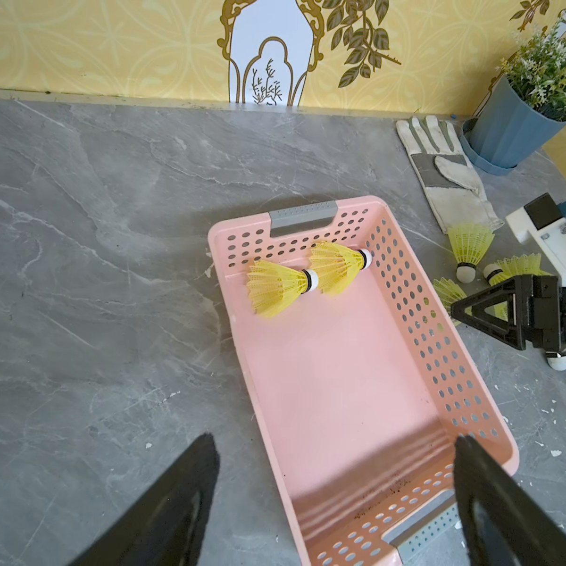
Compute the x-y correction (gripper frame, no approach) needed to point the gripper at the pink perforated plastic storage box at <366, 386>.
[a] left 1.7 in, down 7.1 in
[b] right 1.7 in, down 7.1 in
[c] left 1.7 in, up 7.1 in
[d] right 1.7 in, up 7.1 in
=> b
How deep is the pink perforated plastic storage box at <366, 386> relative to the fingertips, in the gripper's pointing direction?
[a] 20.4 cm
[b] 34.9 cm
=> a
